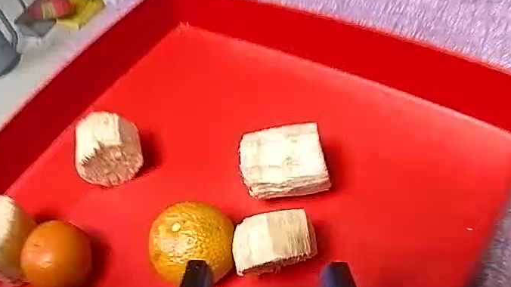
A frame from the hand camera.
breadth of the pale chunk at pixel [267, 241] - 2 centimeters
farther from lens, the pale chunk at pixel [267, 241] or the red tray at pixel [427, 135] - the red tray
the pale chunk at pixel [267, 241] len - 3 centimeters
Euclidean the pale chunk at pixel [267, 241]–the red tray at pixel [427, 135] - 9 centimeters
